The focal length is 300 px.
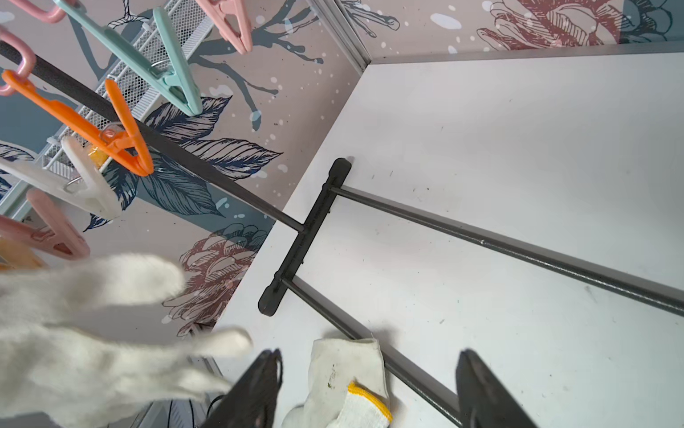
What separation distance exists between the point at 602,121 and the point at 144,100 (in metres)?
0.682

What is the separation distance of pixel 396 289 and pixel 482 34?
1.536 ft

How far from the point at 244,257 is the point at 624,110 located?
0.755 m

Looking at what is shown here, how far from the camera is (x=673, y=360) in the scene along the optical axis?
0.834 ft

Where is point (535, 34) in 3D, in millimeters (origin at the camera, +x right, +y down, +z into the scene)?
(333, -286, 469)

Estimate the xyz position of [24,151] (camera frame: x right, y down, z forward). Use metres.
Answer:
(-0.474, -0.090, 0.483)

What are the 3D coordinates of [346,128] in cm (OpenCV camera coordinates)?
(1.3, -18.6, 68.6)

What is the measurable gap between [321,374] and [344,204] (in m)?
0.271

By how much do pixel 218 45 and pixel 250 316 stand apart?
50.2cm

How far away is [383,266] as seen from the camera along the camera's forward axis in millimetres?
479

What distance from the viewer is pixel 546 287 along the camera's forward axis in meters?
0.333

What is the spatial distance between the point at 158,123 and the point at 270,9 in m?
0.314

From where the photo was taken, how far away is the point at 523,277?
352 millimetres

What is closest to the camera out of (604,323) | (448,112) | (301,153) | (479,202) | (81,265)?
(81,265)

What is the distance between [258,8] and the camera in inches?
24.09

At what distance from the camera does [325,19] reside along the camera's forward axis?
27.44 inches

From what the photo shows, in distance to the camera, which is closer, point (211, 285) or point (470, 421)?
point (470, 421)

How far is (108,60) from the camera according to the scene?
0.504 metres

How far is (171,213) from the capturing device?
632 millimetres

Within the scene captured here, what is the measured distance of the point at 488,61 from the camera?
0.512 meters

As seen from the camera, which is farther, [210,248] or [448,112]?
[210,248]

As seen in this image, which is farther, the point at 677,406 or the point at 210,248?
the point at 210,248

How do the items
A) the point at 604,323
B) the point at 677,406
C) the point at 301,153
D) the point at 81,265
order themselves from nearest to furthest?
the point at 81,265, the point at 677,406, the point at 604,323, the point at 301,153
